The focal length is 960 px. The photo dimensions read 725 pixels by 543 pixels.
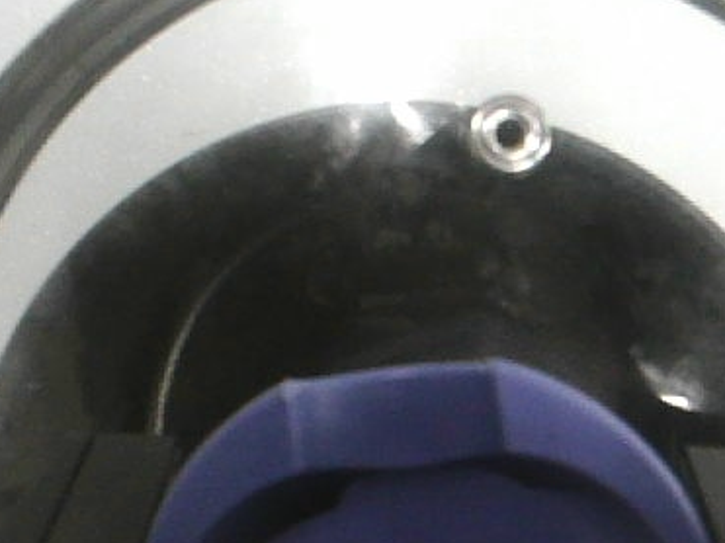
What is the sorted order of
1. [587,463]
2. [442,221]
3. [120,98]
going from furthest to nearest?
[120,98] > [442,221] > [587,463]

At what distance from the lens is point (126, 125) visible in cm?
22.0

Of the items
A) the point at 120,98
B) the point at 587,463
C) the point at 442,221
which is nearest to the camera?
the point at 587,463

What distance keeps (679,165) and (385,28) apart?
73 millimetres

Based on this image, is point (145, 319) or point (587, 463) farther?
point (145, 319)

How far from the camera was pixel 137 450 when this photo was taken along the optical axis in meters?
0.110

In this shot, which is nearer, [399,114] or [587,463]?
[587,463]

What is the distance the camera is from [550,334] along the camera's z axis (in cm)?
19.8

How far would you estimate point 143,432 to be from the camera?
201mm

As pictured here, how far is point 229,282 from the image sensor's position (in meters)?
0.201

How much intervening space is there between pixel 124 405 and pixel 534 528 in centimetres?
12.9

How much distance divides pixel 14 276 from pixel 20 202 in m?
0.017

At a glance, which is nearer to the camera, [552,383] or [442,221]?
[552,383]

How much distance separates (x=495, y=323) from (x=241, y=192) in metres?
0.059

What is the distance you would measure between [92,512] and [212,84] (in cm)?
13.7

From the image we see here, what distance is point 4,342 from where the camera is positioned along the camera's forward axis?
21.8cm

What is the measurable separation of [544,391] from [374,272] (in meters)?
0.113

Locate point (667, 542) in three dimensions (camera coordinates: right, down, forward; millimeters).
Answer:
(28, 25, 87)

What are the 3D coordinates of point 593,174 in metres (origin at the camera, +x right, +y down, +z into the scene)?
(0.048, -0.020, 0.199)

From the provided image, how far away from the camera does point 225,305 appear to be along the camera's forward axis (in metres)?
0.201

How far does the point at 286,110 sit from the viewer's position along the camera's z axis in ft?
0.715

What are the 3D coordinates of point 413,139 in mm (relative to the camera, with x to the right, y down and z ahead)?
(11, -27, 200)

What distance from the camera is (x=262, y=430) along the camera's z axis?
3.48 inches
